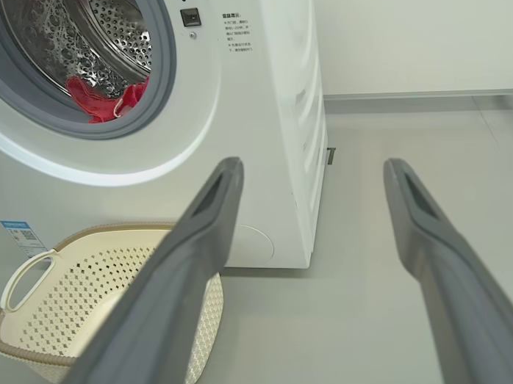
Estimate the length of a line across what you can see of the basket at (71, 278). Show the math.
Physical size ≈ 23.1 cm
Edge pixels: (14, 358), (110, 225)
Size in pixels = √((110 - 14)² + (358 - 225)²) = 164 px
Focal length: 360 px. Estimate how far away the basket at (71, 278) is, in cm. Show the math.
Distance = focal length · physical size / size in pixels = 360 · 23.1 / 164 = 50.7 cm
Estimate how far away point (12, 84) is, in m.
0.537
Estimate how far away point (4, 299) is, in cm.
49.3
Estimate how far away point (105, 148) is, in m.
0.566
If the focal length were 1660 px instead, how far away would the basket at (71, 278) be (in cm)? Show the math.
Distance = focal length · physical size / size in pixels = 1660 · 23.1 / 164 = 233.8 cm
